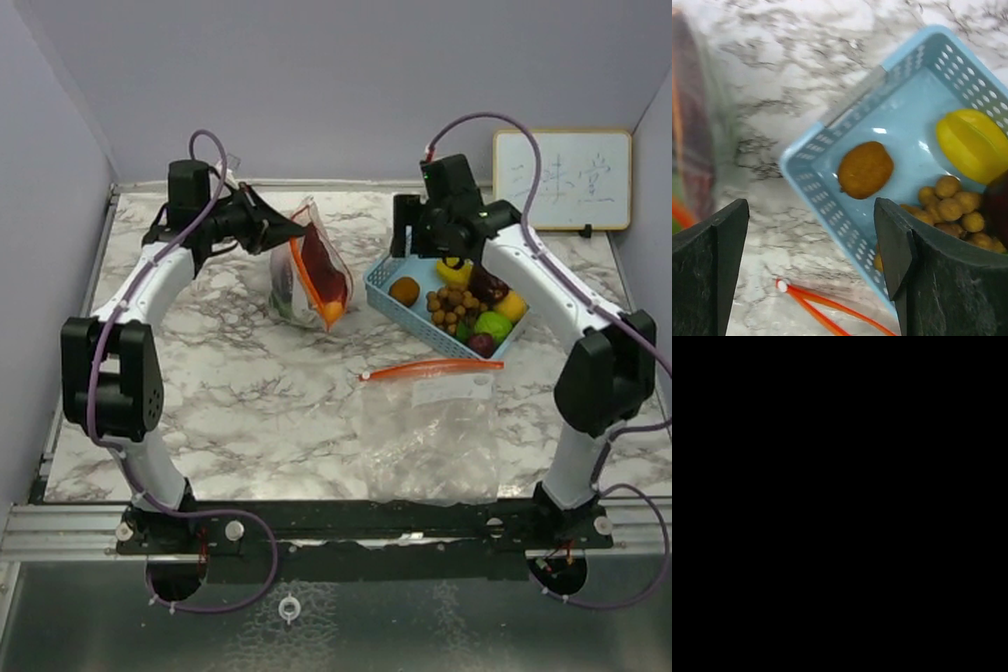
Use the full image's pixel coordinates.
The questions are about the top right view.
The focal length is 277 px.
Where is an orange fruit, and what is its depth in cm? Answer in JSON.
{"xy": [865, 170], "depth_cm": 30.6}
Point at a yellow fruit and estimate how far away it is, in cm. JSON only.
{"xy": [976, 144], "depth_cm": 27.7}
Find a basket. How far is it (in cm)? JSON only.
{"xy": [816, 182], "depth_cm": 33.5}
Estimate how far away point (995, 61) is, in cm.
31.3
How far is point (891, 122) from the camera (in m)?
0.338
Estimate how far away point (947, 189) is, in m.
0.281
